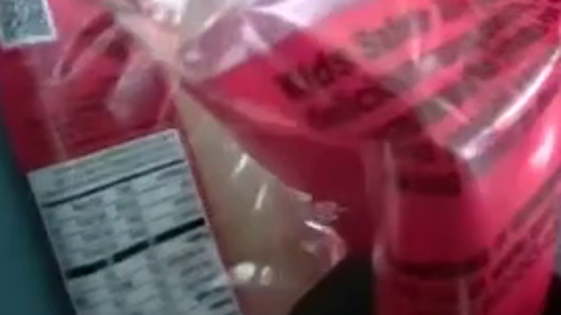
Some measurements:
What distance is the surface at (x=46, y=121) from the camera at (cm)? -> It's about 15.1 centimetres away.
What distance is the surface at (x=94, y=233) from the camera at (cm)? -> It's about 15.5 centimetres away.
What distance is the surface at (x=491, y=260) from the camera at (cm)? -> It's about 6.5 centimetres away.
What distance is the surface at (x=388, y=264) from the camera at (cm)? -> It's about 6.9 centimetres away.
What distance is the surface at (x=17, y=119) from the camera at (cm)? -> It's about 15.1 centimetres away.
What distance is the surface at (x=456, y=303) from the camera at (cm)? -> It's about 6.6 centimetres away.
